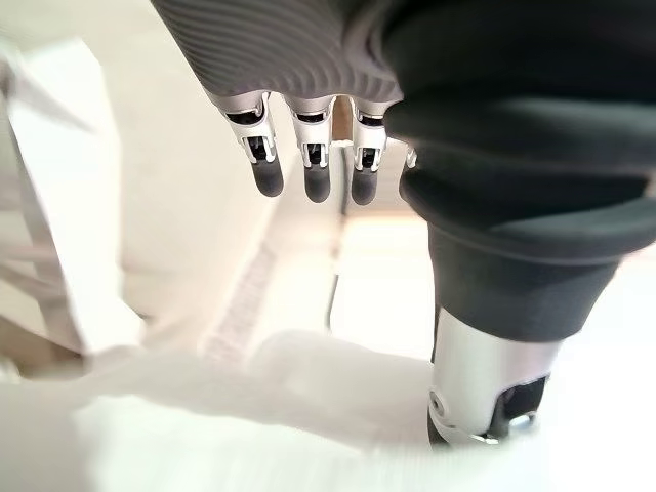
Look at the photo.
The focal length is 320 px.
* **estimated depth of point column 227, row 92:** 0.08m
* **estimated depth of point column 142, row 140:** 0.38m
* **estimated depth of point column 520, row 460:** 0.09m
